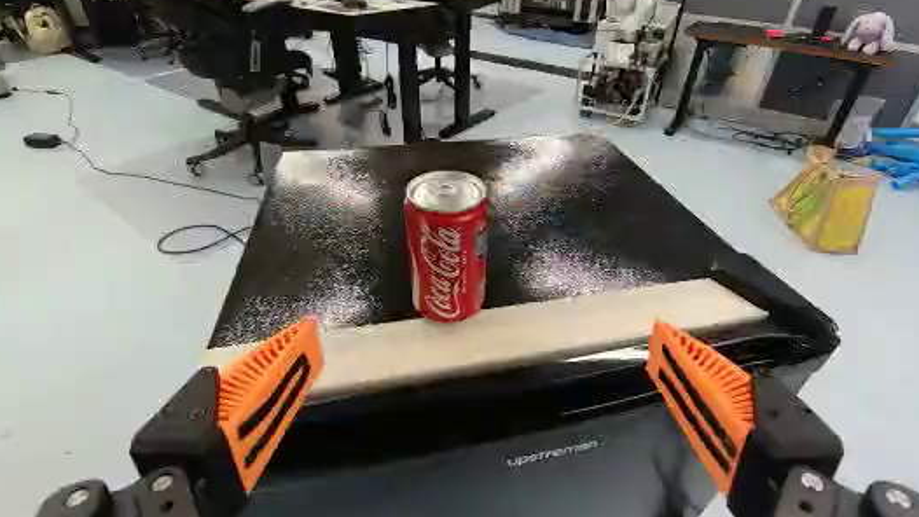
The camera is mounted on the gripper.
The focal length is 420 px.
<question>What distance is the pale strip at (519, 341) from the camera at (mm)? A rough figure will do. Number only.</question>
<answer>308</answer>
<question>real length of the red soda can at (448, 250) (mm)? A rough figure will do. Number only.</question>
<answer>111</answer>
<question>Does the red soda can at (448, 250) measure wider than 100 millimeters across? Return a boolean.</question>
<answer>False</answer>
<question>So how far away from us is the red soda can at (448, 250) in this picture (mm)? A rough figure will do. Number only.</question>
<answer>278</answer>
